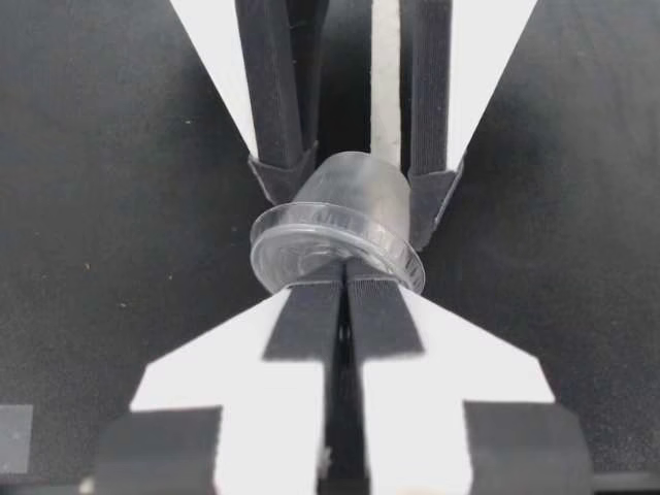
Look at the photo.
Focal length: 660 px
### From this vantage point, how far off is the surface at column 615, row 219? Tell me briefly.
Maybe 19.0 centimetres.

### From where this photo was taken, how far away is the surface at column 631, row 90? Tell me briefly.
The surface at column 631, row 90 sits about 20.0 centimetres away.

### what's the real distance the surface at column 89, row 66 to the surface at column 615, row 219
Tell me briefly.
Straight line: 16.8 centimetres.

